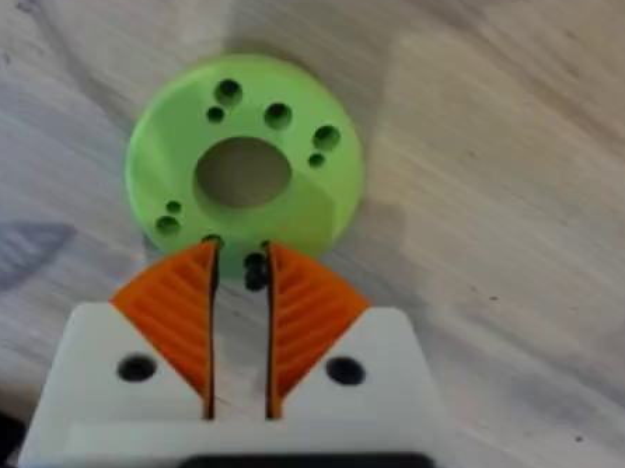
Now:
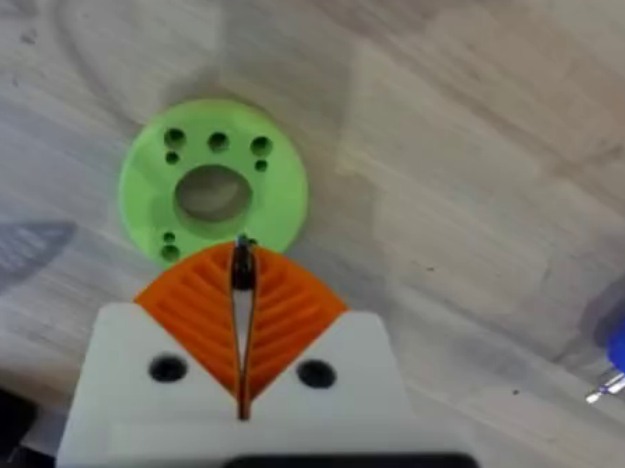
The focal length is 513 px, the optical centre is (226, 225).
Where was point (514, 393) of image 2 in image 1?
[577, 439]
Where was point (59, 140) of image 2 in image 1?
[55, 128]
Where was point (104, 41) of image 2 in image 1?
[112, 7]
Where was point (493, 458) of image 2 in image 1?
out of view
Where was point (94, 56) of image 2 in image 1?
[99, 26]
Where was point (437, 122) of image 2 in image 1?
[522, 123]
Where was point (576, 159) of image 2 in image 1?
out of view
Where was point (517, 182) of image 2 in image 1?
[613, 200]
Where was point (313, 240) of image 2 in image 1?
[355, 258]
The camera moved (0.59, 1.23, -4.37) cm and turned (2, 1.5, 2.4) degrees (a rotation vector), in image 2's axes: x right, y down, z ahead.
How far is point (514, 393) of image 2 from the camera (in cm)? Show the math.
Same point in image 1: (577, 439)
Lens distortion: small
Corrected for the turn = (577, 439) rotated by (-2, -1.5, -2.4) degrees = (572, 442)
Shift in x = 572 - 514 = 58 px
Pixels from centre = 572 - 226 = 346 px
Depth = (focal length · move right - pixels from centre · move ahead) / shift = (513 · 0.59 - 346 · (-4.37)) / 58 = (302.67 - (-1512.02)) / 58 = 1814.69 / 58 = 31.3 cm
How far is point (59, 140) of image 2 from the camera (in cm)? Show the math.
Same point in image 1: (55, 128)
Lens distortion: small
Corrected for the turn = (55, 128) rotated by (-2, -1.5, -2.4) degrees = (37, 153)
Shift in x = 37 - 59 = -22 px
Pixels from centre = 37 - 226 = -189 px
Depth = (focal length · move right - pixels from centre · move ahead) / shift = (513 · 0.59 - (-189) · (-4.37)) / (-22) = (302.67 - 825.93) / (-22) = -523.26 / (-22) = 23.8 cm
